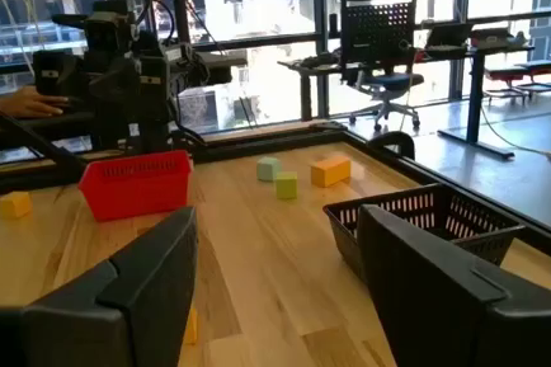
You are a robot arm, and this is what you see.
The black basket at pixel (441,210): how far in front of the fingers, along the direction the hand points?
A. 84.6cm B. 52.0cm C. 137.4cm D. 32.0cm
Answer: D. 32.0cm
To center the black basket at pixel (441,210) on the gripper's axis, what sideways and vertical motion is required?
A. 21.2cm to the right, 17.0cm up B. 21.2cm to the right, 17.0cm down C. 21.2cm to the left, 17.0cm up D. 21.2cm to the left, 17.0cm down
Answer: B. 21.2cm to the right, 17.0cm down
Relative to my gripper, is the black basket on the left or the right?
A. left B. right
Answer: B. right
